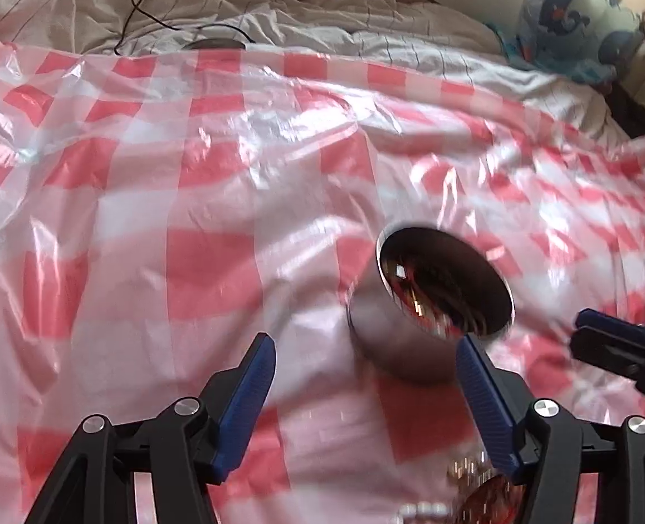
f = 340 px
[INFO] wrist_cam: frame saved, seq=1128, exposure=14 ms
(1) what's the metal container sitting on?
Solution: the checked plastic sheet
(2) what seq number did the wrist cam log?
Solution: 1128
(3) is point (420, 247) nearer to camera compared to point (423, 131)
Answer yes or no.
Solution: yes
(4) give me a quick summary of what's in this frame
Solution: Black gripper fingers with blue pads reach over a shiny checked plastic sheet that has a round metal container with small shiny items in it, with pale fabric behind.
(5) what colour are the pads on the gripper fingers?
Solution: The pads are dark blue.
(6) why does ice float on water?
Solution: Ice is less dense than liquid water, so it floats.
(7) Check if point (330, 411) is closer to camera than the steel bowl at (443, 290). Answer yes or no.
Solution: yes
